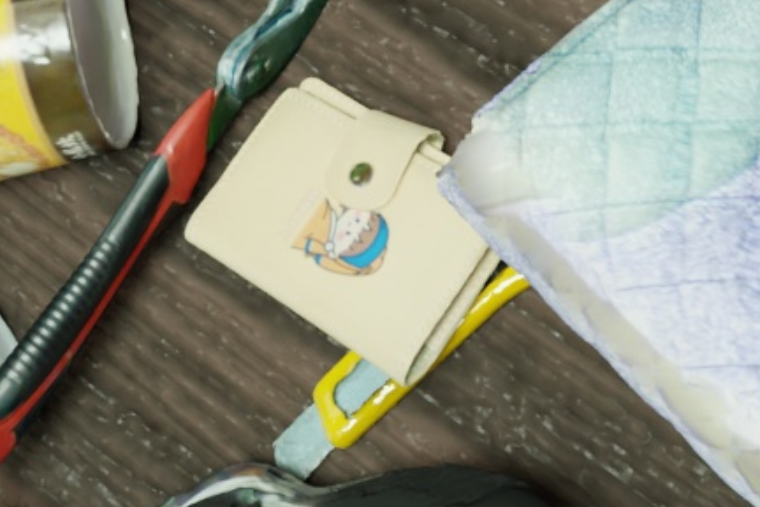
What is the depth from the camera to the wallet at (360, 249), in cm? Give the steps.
Opposite edges: (243, 142), (475, 299)
True span across the line of sight ≈ 10.6 cm
Apparent span = √((475 - 243)² + (299 - 142)²) = 280 px
Focal length ≈ 1610 px
Distance = focal length · true span / apparent span = 1610 · 10.6 / 280 = 61.0 cm
